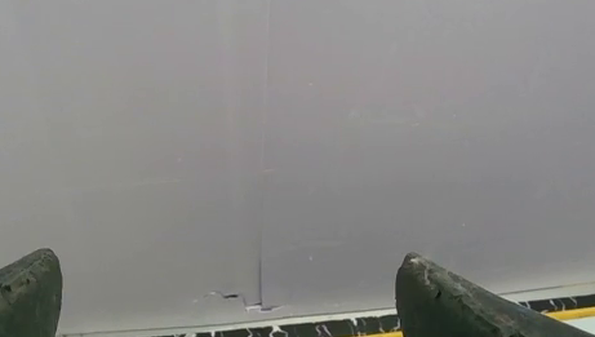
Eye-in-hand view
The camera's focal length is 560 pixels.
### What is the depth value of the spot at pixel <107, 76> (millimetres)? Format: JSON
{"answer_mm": 521}

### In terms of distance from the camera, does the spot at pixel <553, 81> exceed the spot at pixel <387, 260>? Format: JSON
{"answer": false}

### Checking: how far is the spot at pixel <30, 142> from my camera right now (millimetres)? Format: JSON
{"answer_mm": 544}

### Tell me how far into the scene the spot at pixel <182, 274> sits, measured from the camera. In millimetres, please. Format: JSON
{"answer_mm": 695}

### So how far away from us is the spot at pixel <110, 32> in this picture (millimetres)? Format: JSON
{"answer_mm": 497}

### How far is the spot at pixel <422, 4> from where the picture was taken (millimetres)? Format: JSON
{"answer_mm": 541}

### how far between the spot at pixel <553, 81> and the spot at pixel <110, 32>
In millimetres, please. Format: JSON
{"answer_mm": 454}

